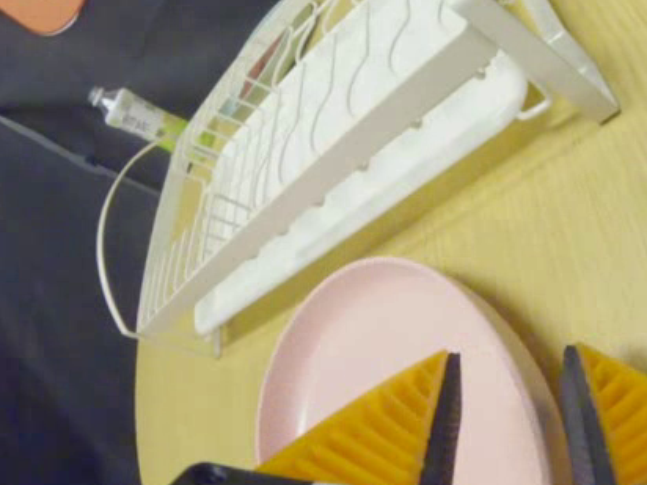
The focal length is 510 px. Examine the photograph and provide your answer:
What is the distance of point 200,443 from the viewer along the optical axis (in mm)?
444

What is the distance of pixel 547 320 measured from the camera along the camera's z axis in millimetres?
161

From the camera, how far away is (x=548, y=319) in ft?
0.53

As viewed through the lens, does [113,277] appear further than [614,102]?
Yes

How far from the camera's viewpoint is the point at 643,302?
131 mm

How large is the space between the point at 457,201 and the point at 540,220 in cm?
5.3

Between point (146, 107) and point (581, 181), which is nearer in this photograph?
point (581, 181)

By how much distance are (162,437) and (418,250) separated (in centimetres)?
51.8

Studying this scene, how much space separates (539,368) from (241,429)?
10.91 inches

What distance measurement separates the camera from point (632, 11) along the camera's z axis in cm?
16.8

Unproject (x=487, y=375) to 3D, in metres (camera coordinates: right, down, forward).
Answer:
(0.055, 0.057, 0.172)

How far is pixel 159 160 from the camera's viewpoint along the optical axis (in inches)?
48.48

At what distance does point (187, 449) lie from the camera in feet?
1.55

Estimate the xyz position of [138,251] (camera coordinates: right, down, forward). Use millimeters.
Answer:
(-435, 42, 1118)

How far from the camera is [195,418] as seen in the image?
1.532 ft

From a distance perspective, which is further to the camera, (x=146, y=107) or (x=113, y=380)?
(x=113, y=380)

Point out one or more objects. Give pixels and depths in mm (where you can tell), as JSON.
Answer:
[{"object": "white dish rack", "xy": [349, 121]}, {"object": "small tube", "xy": [137, 118], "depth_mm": 709}]
